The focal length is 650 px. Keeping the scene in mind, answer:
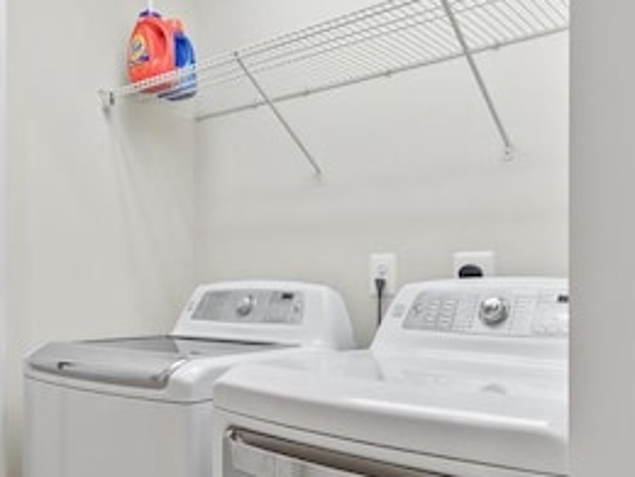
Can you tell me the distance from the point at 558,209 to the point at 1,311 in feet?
5.00

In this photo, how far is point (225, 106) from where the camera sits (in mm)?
2498

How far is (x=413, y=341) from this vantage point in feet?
5.32

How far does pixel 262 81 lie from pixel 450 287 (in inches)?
43.2

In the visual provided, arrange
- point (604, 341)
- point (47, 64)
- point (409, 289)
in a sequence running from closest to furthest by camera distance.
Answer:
point (604, 341)
point (409, 289)
point (47, 64)

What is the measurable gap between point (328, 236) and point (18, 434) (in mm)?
1153

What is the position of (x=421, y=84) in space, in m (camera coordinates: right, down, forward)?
(0.31, -0.46, 2.04)

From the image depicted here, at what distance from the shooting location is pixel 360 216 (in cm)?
213

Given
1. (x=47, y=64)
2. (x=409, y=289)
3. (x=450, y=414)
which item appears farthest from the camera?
(x=47, y=64)

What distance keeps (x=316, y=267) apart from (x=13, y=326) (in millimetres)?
984

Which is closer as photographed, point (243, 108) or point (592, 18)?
point (592, 18)

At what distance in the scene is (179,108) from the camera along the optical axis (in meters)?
2.55

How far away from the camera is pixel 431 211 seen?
1982mm

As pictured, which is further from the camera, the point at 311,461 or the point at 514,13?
the point at 514,13

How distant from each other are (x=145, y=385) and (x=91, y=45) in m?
1.39

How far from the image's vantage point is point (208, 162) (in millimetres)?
2568

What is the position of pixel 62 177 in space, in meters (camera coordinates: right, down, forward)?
(-0.85, -0.20, 2.10)

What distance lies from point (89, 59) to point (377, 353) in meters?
1.43

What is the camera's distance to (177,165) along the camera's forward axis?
8.32 ft

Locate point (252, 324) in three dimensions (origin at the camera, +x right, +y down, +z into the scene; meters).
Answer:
(-0.21, 0.27, 1.99)

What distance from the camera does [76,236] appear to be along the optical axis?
212cm

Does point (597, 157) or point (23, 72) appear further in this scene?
point (23, 72)

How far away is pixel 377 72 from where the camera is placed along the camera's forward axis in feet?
6.94
